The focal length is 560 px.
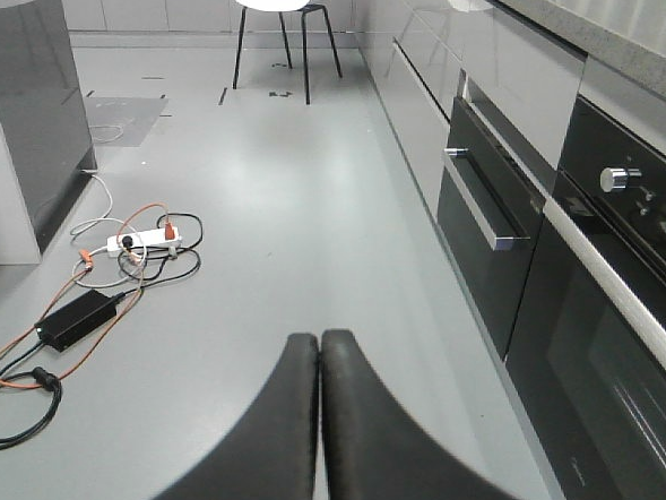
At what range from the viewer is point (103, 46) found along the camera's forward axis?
143.09 inches

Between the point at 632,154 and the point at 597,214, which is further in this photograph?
the point at 597,214

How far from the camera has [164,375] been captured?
1319 millimetres

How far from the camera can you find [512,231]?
1.133m

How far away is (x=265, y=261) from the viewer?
1.708m

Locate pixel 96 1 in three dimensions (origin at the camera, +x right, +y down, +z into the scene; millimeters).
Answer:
(-1483, -1560, 3441)

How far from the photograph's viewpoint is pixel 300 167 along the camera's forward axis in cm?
225.7

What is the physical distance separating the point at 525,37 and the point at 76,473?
46.59 inches

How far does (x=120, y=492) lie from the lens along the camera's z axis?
1.075m

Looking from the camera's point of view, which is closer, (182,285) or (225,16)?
(182,285)

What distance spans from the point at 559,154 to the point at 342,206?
45.08 inches

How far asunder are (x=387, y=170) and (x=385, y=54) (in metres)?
0.643

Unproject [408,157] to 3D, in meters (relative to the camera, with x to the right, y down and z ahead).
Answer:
(0.288, -0.351, 2.126)

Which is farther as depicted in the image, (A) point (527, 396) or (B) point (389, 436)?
(A) point (527, 396)

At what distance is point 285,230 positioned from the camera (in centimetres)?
186.4

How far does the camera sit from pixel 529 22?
1.004 m

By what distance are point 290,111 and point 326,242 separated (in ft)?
3.932

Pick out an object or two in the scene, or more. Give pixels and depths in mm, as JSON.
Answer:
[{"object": "white chair", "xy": [276, 2], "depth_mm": 2697}]
